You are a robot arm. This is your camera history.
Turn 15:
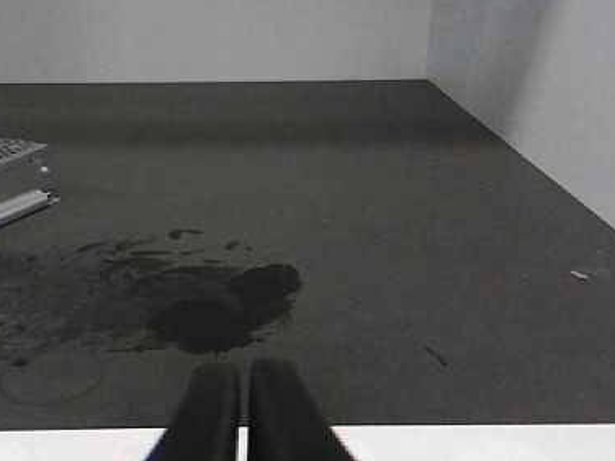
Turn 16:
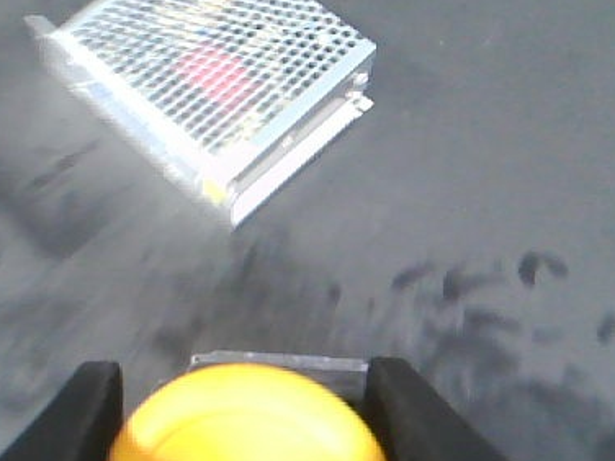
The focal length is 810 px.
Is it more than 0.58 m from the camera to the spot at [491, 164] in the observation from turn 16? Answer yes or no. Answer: No.
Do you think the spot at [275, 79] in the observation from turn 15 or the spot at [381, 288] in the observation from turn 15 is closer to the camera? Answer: spot at [381, 288] in the observation from turn 15
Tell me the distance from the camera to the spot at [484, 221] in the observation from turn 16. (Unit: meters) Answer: 0.377
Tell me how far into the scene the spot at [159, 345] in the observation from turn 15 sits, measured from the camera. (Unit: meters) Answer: 0.367
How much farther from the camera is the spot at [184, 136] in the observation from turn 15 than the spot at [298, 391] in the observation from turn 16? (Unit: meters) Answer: 0.620
